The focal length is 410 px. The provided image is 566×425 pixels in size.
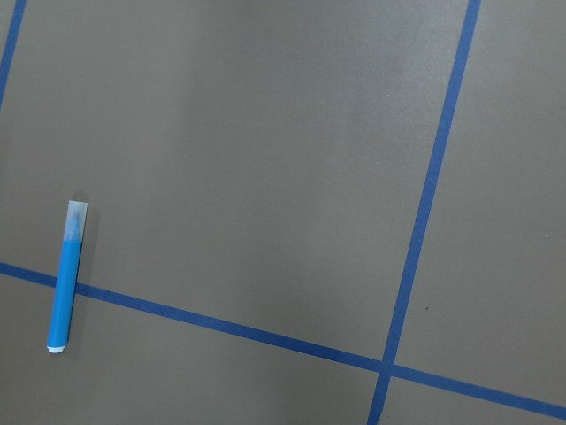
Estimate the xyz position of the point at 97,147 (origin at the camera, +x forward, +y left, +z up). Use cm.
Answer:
(36.8, 16.7, 5.7)

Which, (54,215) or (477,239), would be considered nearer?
(477,239)

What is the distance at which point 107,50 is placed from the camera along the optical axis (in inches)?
14.59

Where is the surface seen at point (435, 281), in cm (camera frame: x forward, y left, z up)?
(34.2, -12.8, -5.9)

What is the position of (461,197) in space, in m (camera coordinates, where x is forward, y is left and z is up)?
(0.343, -0.150, 0.012)

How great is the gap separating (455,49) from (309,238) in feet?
0.670

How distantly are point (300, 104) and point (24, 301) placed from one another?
0.304m

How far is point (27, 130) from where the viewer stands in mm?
373

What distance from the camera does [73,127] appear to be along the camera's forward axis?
37.0cm

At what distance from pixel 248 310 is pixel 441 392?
17.5cm

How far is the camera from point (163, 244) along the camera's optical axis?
0.360 m

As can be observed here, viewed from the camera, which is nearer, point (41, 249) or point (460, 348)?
point (460, 348)

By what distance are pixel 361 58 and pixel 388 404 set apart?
0.294 meters

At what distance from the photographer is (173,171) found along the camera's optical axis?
0.362 metres

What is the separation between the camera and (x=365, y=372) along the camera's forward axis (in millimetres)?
344

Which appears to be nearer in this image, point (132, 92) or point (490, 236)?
point (490, 236)

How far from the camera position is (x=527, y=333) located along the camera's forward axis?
1.100ft

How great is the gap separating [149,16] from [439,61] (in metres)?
0.260

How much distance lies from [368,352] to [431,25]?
285mm

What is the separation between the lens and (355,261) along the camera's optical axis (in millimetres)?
348

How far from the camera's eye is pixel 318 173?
35.2 centimetres
